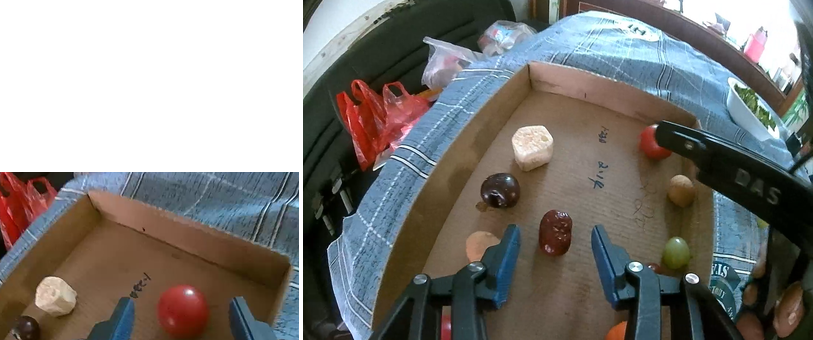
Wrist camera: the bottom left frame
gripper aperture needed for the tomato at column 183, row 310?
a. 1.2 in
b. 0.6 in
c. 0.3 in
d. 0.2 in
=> a
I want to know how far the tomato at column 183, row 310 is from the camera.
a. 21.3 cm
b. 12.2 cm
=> b
